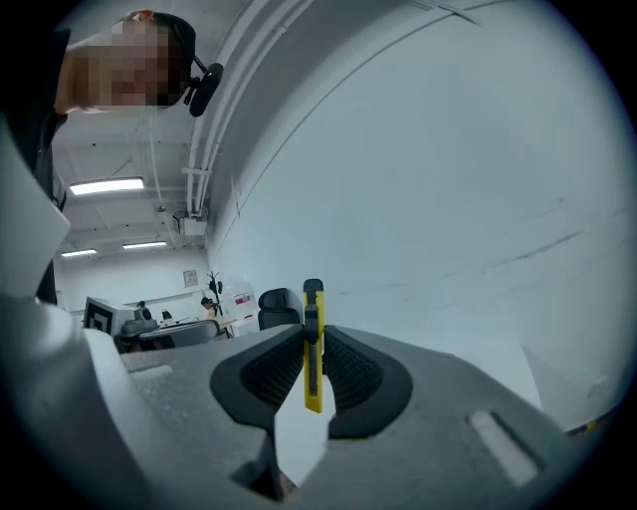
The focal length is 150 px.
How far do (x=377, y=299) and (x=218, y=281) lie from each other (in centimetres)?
382.2

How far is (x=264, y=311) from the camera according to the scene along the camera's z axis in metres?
1.18

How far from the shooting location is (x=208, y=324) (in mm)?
167

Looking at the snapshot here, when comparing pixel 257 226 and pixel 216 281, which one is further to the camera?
pixel 216 281

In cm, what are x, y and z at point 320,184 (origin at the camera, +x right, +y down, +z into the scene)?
(2.3, -36.1, 76.0)

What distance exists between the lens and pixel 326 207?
0.75 m

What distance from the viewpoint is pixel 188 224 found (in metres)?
2.65

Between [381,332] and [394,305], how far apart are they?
14.7 centimetres

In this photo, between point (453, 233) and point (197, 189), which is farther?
point (197, 189)

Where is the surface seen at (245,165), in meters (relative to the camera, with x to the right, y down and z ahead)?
(-0.807, -0.982, 1.473)

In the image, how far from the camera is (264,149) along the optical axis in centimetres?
116.1

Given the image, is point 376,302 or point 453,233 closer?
point 453,233

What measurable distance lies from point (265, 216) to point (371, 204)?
925 mm

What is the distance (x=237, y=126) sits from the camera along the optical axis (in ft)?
5.38

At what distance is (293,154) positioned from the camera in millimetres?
900

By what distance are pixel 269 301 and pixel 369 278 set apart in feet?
2.72

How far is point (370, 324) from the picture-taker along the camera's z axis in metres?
0.62

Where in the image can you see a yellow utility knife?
[312, 345]
